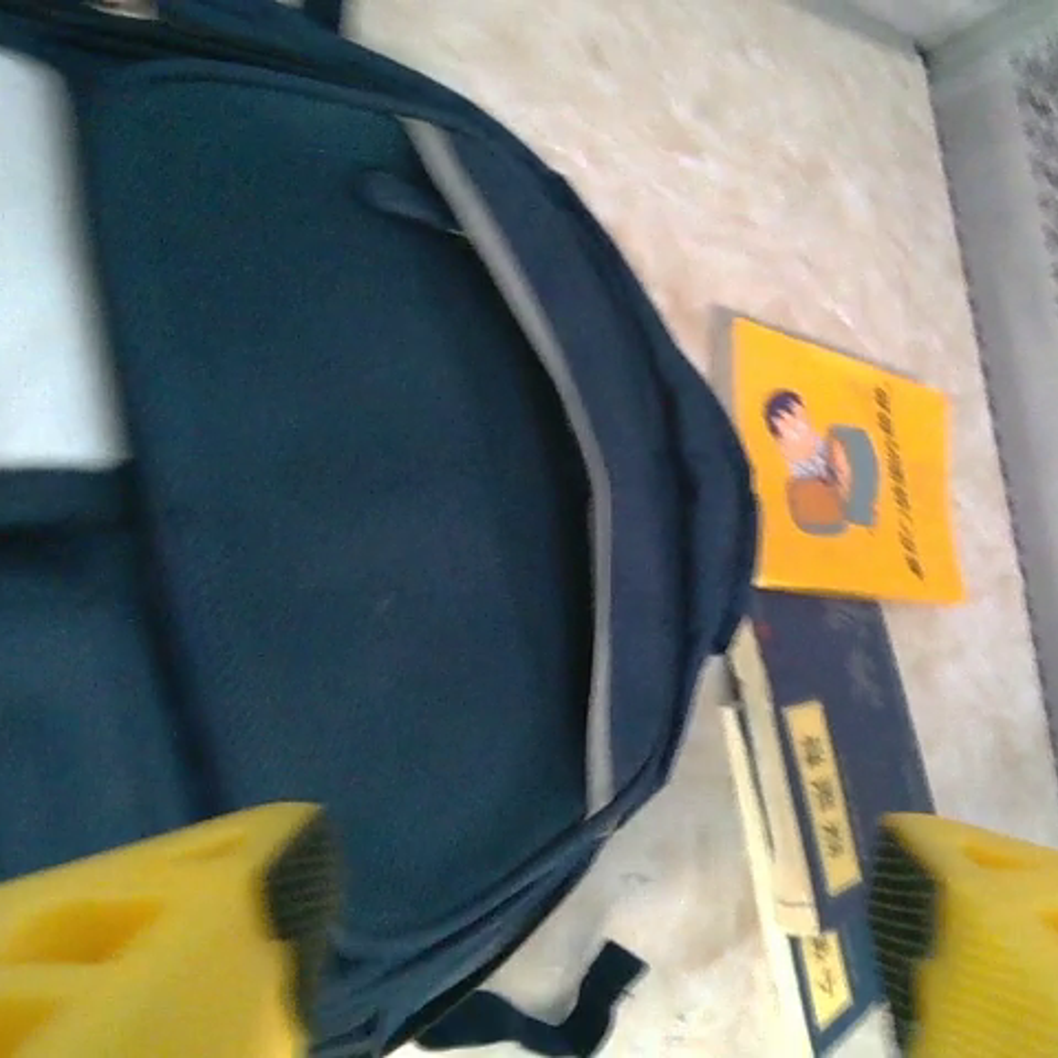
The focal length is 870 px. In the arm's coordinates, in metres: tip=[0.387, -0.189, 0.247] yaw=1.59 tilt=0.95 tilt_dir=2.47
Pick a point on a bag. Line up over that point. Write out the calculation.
Bag: pixel (347, 554)
Where the gripper would land: (186, 783)
Error right in the picture ≈ 0.032 m
Error up in the picture ≈ 0.057 m
Picture right, in the arm's axes = (cos(yaw), sin(yaw)) = (cos(1.59), sin(1.59)) = (-0.019, 1.000)
Picture up, in the arm's axes = (-sin(yaw), cos(yaw)) = (-1.000, -0.019)
Move = error right * picture right + error up * picture up = 0.032 * (-0.019, 1.000) + 0.057 * (-1.000, -0.019) = (-0.058, 0.031) m
New position = tip + move = (0.387, -0.189) + (-0.058, 0.031) = (0.329, -0.158) m
Distance to move = sqrt((-0.058)^2 + 0.031^2) = 0.066 m
Lined up before moving (within 0.02 m)? 0.066 >= 0.02, so no
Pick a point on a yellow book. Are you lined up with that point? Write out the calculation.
Yellow book: pixel (840, 474)
Where the gripper would land: (186, 783)
Error right in the picture ≈ 0.360 m
Error up in the picture ≈ 0.159 m
Picture right, in the arm's axes = (cos(yaw), sin(yaw)) = (cos(1.59), sin(1.59)) = (-0.019, 1.000)
Picture up, in the arm's axes = (-sin(yaw), cos(yaw)) = (-1.000, -0.019)
Move = error right * picture right + error up * picture up = 0.360 * (-0.019, 1.000) + 0.159 * (-1.000, -0.019) = (-0.166, 0.357) m
New position = tip + move = (0.387, -0.189) + (-0.166, 0.357) = (0.221, 0.168) m
Distance to move = sqrt((-0.166)^2 + 0.357^2) = 0.394 m
Lined up (within 0.02 m)? 0.394 >= 0.02, so no
